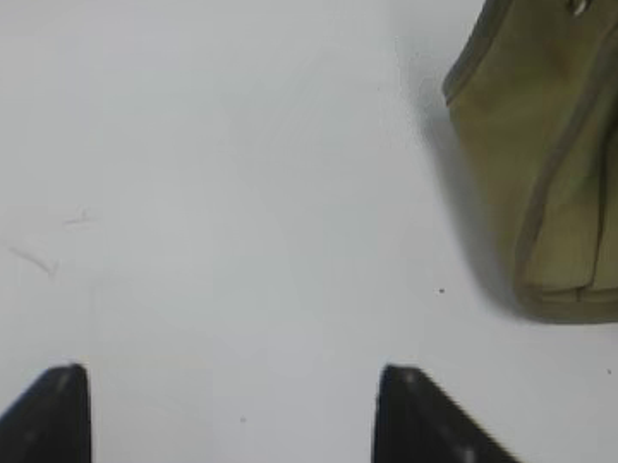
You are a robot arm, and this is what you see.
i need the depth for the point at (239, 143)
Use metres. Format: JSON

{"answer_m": 0.503}

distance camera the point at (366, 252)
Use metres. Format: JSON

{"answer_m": 0.456}

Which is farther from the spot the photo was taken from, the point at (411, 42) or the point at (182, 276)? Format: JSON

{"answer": "point at (411, 42)"}

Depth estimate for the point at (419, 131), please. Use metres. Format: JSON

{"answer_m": 0.518}

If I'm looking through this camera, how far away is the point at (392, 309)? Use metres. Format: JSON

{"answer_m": 0.434}

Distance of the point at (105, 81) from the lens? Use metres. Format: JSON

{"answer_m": 0.531}

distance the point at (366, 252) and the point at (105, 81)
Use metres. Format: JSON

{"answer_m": 0.208}

